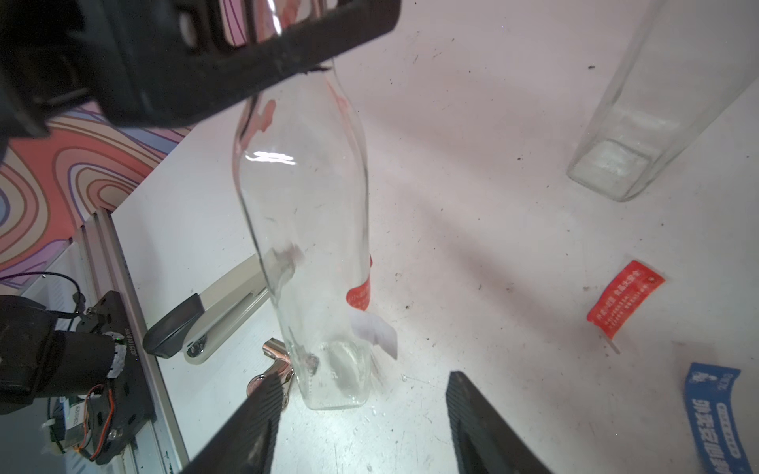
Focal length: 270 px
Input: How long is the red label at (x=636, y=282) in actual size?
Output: Somewhere around 0.056 metres.
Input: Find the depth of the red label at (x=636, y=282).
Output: Estimated at 0.198 metres.
